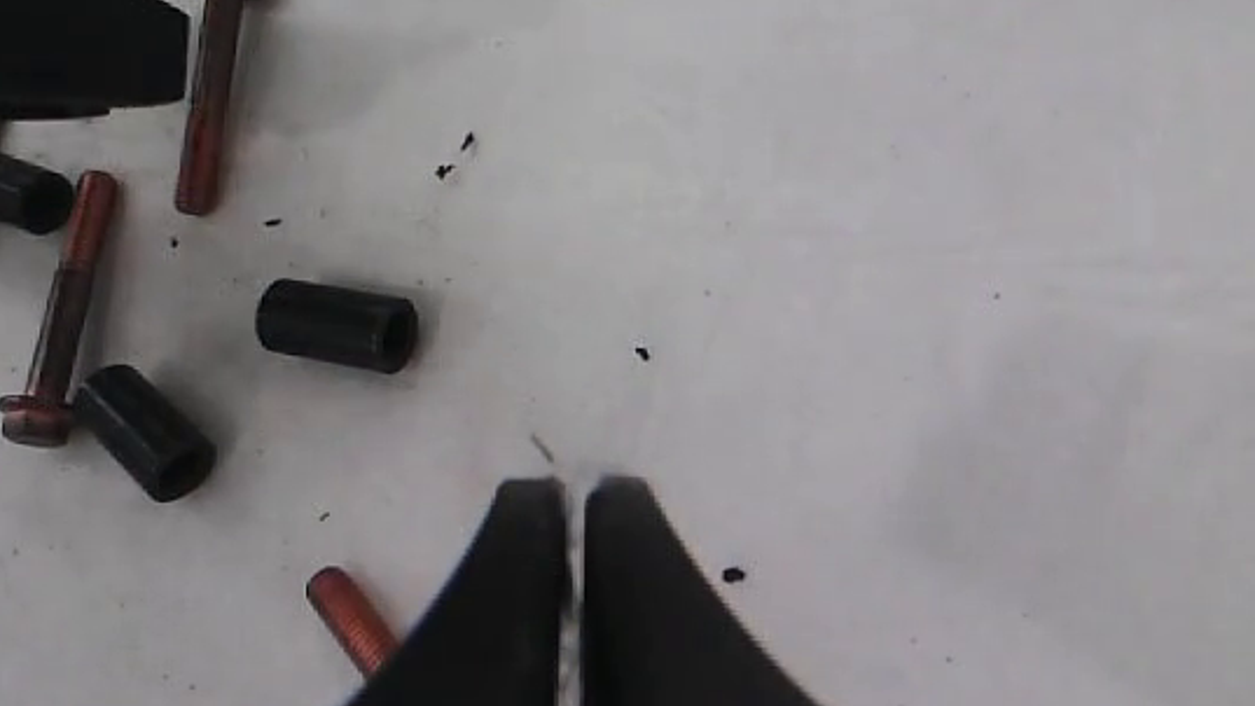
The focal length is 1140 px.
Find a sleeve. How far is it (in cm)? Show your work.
Pixel: (337, 328)
Endpoints: (258, 310), (419, 339)
Size in pixels = sqrt((419 - 258)**2 + (339 - 310)**2) = 164 px
Actual size ~ 3.9 cm
Depth = focal length * actual size / size in pixels = 1140 * 3.9 / 164 = 27.1 cm
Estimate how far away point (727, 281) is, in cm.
25.3
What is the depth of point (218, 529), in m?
0.276
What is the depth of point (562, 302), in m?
0.265
